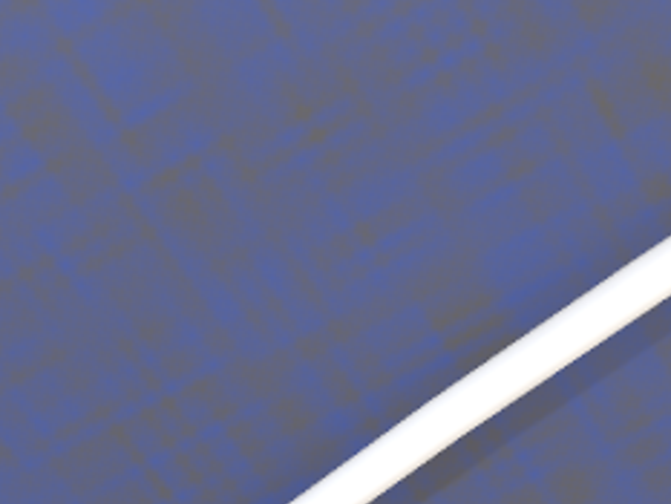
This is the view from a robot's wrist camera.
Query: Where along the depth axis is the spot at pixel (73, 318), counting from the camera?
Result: 19.1 cm
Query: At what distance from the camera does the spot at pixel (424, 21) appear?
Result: 17.4 cm
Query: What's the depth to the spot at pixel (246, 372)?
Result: 19.4 cm
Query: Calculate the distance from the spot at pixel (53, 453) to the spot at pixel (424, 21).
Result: 8.2 cm
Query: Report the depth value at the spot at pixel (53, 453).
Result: 20.0 cm
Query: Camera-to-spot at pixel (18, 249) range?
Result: 18.7 cm
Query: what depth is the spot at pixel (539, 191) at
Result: 18.3 cm
